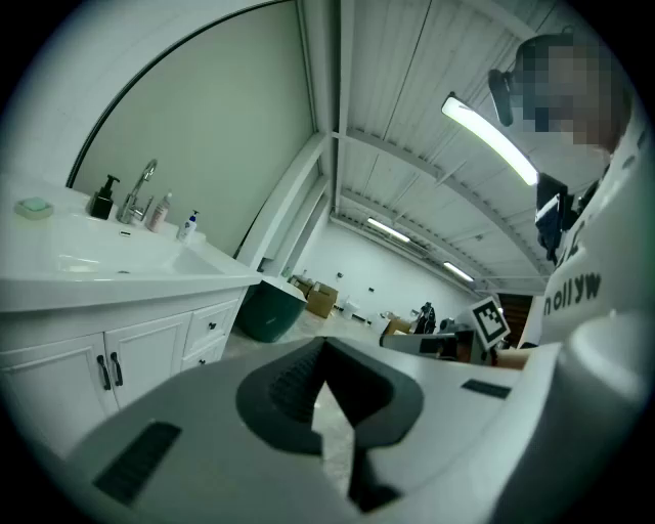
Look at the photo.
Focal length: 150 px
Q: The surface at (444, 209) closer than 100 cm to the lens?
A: No
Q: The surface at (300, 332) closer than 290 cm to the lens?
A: Yes
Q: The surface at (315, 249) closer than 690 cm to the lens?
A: Yes
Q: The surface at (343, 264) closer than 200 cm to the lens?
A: No
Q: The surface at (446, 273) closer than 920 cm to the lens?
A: Yes
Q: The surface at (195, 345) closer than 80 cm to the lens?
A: Yes
